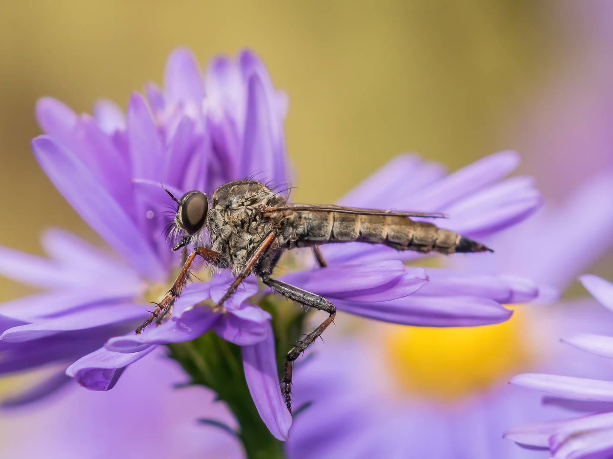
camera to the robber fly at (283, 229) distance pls ~48mm
